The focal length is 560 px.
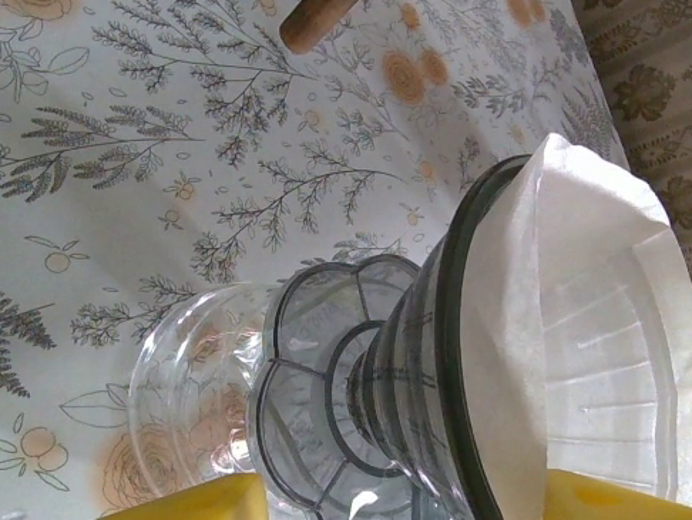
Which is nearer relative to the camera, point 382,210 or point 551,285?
point 551,285

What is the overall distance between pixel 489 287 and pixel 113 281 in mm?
183

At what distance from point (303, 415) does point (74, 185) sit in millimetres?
143

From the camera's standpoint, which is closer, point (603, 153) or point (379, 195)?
point (379, 195)

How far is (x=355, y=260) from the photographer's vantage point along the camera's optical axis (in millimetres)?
319

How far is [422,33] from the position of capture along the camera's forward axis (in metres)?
0.414

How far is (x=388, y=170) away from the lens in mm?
355

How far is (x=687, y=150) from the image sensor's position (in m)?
0.631

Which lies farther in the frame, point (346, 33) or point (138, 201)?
point (346, 33)

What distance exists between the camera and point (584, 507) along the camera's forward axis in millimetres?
70

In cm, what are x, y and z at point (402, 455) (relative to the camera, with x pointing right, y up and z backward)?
(1.3, -4.5, -12.5)

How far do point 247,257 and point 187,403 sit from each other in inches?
2.96

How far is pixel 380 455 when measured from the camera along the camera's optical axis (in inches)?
6.55

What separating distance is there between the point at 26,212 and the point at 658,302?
223 millimetres

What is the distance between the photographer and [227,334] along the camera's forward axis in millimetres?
258

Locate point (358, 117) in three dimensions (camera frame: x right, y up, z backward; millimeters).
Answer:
(8, 88, -349)

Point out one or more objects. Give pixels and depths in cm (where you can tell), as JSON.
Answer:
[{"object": "glass server", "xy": [190, 406]}, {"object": "smoky clear dripper", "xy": [410, 364]}, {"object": "white coffee filter", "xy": [610, 321], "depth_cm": 15.6}]

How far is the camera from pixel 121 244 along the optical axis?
0.238m
